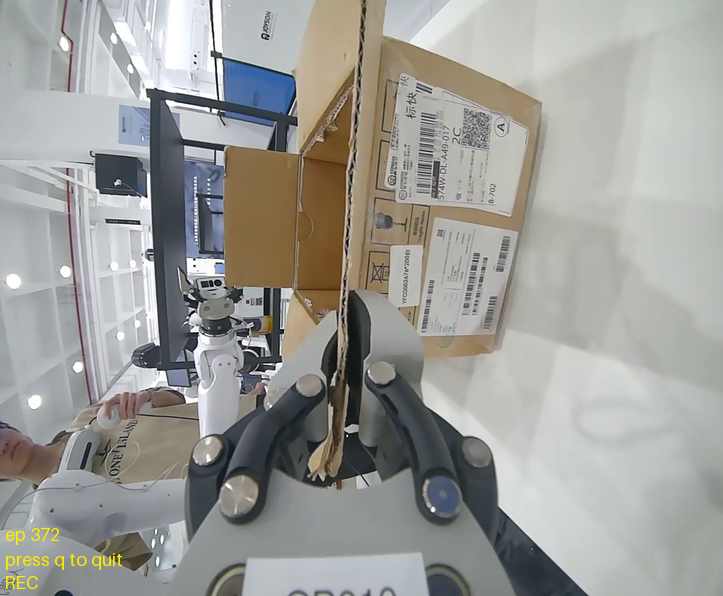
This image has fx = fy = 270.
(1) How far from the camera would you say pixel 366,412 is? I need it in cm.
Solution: Maybe 8.6 centimeters.
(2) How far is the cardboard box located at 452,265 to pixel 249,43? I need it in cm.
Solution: Around 364.8 centimeters.
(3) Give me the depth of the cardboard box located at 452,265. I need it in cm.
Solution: 23.3 centimeters.
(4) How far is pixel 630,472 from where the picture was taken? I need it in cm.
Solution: 17.8 centimeters, roughly.
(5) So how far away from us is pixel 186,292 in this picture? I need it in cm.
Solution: The camera is 51.2 centimeters from pixel 186,292.
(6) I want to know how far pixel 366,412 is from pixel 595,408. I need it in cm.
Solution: Approximately 22.2 centimeters.
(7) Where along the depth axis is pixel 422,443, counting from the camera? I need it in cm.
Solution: 6.7 centimeters from the camera.
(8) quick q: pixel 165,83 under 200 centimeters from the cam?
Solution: no
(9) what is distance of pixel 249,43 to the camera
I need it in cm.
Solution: Depth: 257.3 centimeters.
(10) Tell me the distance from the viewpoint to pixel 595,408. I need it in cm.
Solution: 20.1 centimeters.
